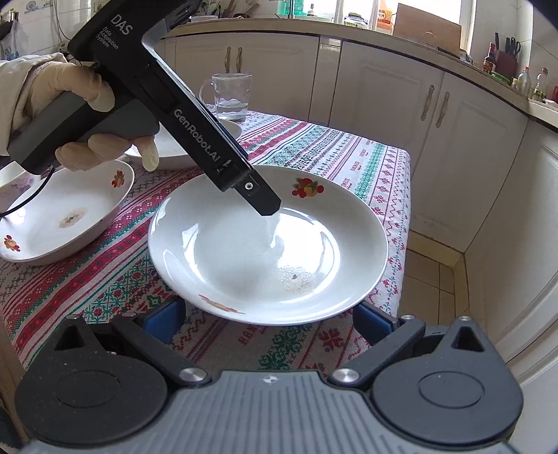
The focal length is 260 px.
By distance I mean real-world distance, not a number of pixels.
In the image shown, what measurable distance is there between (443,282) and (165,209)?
1131 mm

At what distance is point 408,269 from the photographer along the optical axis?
3.216 ft

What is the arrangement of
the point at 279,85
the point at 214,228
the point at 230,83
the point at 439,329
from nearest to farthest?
the point at 439,329, the point at 214,228, the point at 230,83, the point at 279,85

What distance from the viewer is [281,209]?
24.4cm

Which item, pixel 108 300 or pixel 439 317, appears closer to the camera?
pixel 108 300

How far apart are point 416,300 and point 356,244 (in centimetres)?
87.5

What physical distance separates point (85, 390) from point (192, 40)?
1363 mm

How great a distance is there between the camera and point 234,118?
47.2 cm

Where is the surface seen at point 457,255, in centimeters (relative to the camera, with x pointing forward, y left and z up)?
(94.6, -84.3, -6.9)

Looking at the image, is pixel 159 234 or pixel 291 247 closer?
pixel 159 234

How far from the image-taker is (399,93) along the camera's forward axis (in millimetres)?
733

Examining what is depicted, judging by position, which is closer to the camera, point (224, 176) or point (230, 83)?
point (224, 176)

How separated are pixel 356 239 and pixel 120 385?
17.5 cm

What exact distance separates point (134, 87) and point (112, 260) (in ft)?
0.47

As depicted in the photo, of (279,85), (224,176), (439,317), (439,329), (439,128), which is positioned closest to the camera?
(439,329)

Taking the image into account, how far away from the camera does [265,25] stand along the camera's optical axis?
749 mm

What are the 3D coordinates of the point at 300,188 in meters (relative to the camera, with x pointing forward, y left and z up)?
(0.248, -0.030, 0.050)

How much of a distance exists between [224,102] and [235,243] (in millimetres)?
375

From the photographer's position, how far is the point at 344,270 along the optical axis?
17.1 centimetres

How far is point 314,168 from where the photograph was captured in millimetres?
341

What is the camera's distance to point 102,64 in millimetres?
100

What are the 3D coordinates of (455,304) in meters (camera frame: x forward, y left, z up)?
(0.827, -0.747, -0.260)

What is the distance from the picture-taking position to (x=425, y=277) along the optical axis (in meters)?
0.95
